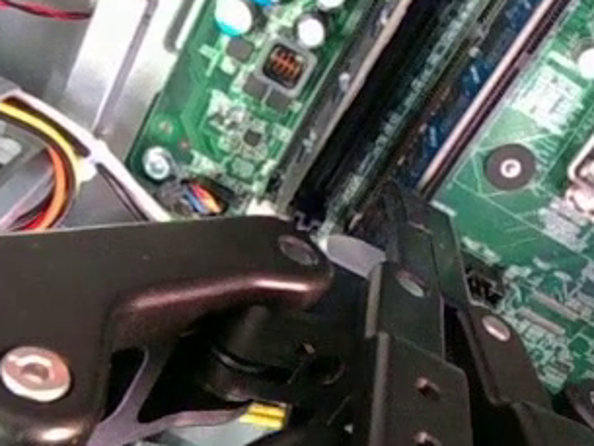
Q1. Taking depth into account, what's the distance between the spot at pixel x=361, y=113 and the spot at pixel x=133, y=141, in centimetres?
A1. Straight line: 5.8 cm.

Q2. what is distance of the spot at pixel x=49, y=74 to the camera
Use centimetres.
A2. Maybe 20.1 cm.

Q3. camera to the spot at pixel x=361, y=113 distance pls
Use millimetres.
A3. Somewhere near 178 mm.

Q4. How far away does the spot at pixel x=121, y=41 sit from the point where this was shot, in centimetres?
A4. I'd say 18.6 cm.

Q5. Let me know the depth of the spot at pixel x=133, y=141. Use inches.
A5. About 7.7 in.

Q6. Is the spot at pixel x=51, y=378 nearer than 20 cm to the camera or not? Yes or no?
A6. Yes

